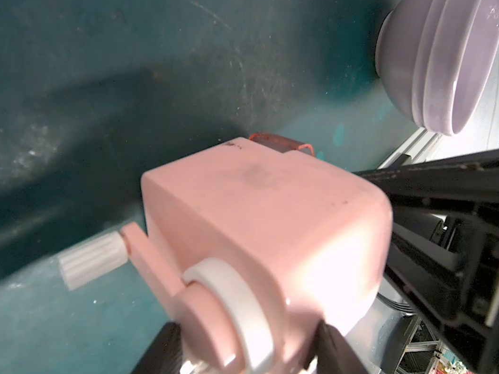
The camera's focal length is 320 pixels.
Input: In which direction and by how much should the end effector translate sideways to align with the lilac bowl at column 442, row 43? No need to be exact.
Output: Right: 12 centimeters
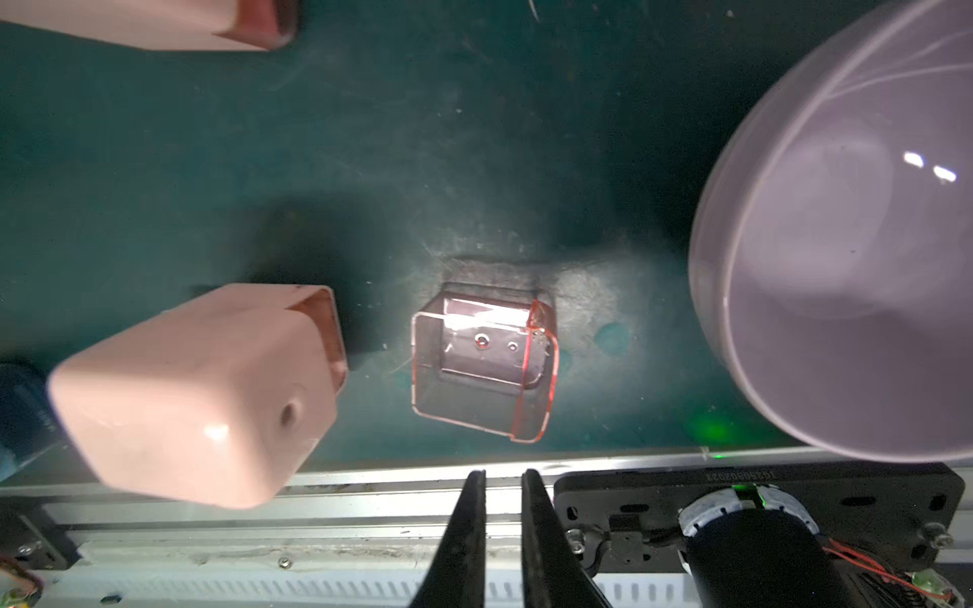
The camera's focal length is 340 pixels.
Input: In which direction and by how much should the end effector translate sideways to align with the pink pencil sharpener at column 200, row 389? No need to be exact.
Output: Left: 9 centimeters
